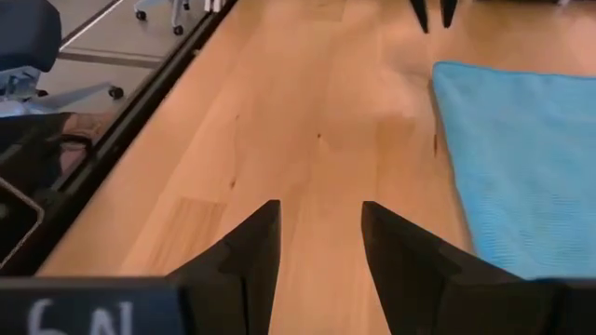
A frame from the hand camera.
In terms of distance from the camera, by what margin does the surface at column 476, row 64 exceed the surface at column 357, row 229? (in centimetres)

10.5

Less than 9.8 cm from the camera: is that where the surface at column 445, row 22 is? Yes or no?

No

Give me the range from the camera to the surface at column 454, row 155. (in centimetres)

21.4

